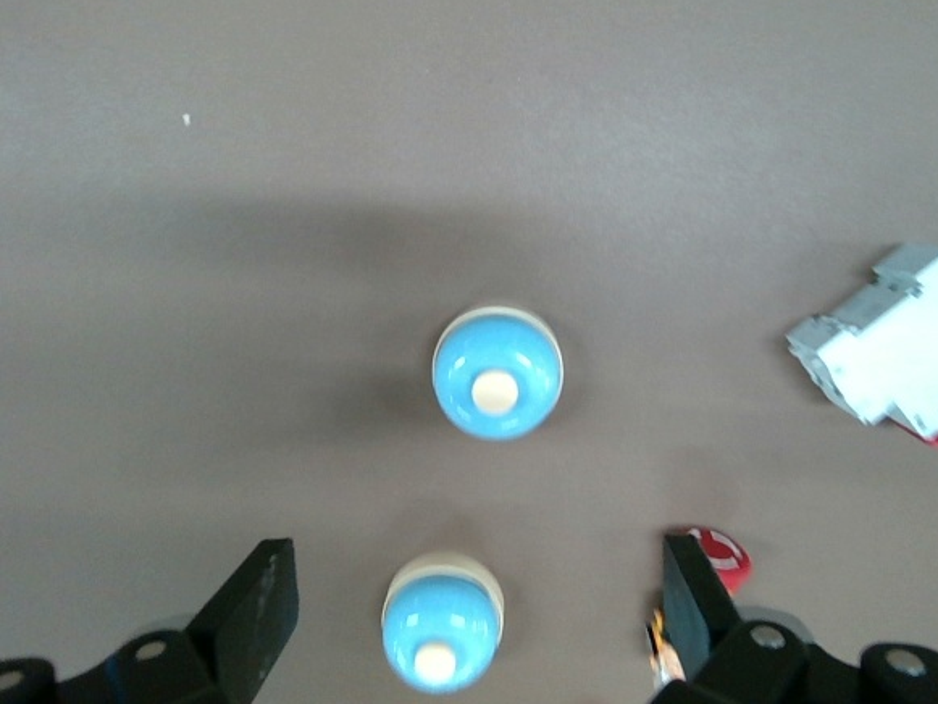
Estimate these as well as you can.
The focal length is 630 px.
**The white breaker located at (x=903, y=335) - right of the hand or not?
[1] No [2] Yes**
2

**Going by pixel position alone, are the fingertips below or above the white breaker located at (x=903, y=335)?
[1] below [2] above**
1

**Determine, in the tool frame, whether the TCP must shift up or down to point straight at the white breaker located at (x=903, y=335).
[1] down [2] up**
2

